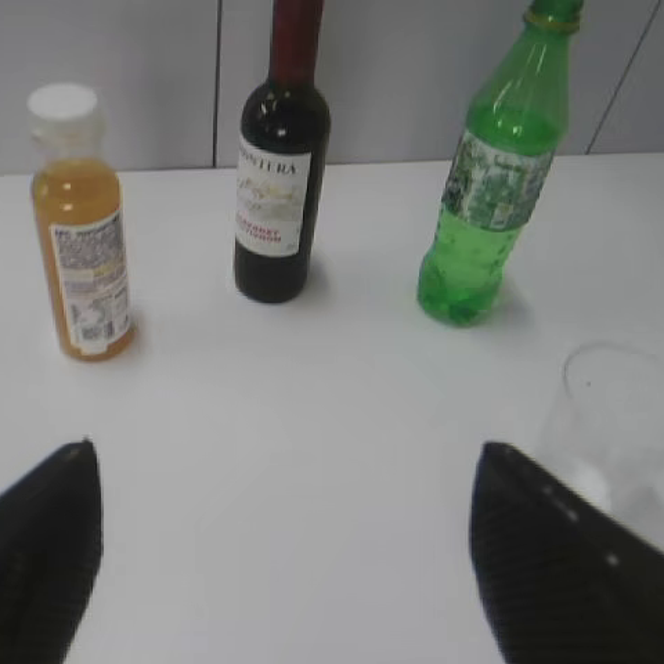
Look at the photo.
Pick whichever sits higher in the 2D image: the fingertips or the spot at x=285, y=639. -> the fingertips
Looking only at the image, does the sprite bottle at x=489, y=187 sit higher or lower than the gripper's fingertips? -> higher
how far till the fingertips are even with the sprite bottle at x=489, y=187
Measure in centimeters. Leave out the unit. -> 32.8
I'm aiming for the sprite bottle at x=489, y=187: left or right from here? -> right
